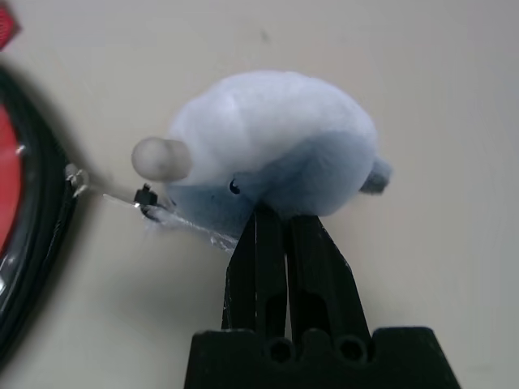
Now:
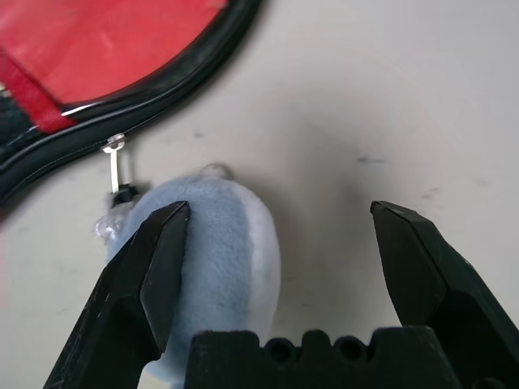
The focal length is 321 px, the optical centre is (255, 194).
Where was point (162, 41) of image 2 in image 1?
out of view
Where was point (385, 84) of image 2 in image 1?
hidden
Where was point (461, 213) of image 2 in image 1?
hidden
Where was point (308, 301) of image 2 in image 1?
out of view
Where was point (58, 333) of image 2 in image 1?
out of view
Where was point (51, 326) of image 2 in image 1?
out of view
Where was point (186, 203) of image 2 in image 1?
moved
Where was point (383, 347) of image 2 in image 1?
on the gripper
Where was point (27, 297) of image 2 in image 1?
out of view
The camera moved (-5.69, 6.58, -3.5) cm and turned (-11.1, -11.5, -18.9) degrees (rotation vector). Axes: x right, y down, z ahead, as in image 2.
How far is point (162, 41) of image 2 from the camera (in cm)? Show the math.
Match in image 1: out of view, so can't triangulate
Depth by eye ≈ 15.8 cm
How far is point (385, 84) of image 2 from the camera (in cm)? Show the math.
Match in image 1: hidden, so can't triangulate
Depth by eye ≈ 19.4 cm
